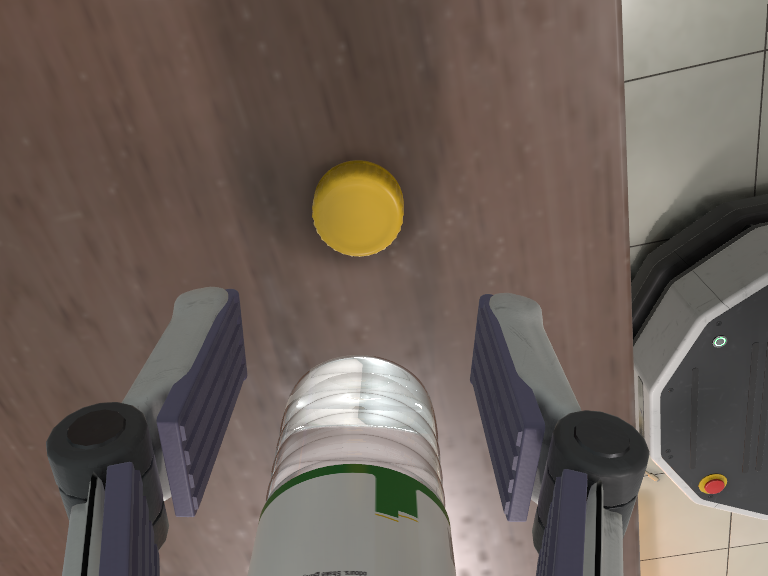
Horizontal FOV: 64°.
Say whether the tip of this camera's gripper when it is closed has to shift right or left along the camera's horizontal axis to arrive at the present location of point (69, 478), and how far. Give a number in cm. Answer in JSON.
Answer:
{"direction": "left", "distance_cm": 4.2}

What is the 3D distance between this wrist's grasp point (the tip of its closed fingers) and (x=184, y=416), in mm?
42

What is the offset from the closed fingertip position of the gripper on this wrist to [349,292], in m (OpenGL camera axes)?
(-0.007, 0.015, -0.101)

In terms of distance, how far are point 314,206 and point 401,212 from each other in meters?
0.029

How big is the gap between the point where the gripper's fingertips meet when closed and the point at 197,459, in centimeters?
3.9

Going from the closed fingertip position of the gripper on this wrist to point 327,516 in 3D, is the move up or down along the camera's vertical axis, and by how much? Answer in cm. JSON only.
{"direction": "down", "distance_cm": 4.8}

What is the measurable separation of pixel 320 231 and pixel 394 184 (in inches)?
1.17

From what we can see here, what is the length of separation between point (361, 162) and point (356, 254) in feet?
0.103

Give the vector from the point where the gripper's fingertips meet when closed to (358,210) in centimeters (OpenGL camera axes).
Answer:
(-0.3, 4.3, -7.1)

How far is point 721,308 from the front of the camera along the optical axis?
905 millimetres

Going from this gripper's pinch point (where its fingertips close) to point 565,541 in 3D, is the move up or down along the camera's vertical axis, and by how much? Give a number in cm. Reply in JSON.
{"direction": "down", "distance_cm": 1.7}

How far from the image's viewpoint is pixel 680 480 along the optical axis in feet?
3.528

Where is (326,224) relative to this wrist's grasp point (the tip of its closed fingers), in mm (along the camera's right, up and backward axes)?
(-14, 39, -74)

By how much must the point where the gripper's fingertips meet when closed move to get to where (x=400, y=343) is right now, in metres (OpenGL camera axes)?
(0.012, -0.005, -0.113)

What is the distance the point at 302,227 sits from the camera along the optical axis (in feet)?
0.732

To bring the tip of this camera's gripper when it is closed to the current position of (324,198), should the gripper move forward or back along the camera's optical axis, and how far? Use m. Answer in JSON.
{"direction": "forward", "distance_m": 0.069}

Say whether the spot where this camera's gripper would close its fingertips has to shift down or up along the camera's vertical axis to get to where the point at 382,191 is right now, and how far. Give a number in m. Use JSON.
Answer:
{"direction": "up", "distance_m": 0.049}

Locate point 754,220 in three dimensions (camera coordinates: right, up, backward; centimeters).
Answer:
(59.5, 10.8, -99.3)

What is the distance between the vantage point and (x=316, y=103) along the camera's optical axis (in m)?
0.202

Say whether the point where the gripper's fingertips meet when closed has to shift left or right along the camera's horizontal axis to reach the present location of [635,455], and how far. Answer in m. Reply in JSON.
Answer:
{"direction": "right", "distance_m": 0.045}
